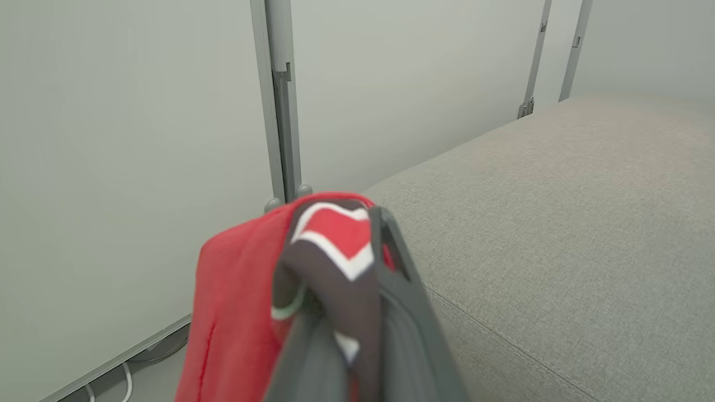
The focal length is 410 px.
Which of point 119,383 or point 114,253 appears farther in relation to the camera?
point 119,383

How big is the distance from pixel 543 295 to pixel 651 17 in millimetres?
1129

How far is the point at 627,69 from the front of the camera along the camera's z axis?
1.199 m

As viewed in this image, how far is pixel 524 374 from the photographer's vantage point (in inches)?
14.72

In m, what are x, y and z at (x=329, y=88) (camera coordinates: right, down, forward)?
(-0.055, -0.226, 0.806)

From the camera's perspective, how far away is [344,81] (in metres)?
0.828

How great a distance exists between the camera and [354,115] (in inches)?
34.91

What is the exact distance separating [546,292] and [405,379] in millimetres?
404

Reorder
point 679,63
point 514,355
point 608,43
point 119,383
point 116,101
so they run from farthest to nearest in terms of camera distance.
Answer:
point 608,43, point 679,63, point 119,383, point 116,101, point 514,355

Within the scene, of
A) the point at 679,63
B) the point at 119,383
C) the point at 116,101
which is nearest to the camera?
the point at 116,101

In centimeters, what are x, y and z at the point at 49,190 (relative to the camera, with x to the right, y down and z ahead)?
(-40.4, -1.4, 53.6)

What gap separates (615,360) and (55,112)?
0.679m

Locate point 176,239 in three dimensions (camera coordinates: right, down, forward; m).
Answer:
(-0.305, 0.065, 0.697)

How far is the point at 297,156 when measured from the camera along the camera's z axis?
32.34 inches

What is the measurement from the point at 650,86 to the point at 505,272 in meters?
1.104

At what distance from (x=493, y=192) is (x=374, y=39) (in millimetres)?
450

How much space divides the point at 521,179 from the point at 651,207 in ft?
0.570

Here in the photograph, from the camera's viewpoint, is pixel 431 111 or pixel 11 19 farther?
pixel 431 111

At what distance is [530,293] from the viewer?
0.417 meters

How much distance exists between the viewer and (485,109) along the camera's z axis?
1.290m

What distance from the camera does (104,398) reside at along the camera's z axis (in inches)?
28.03

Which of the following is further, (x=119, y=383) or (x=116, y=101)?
(x=119, y=383)

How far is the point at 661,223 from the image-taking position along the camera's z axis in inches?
19.52
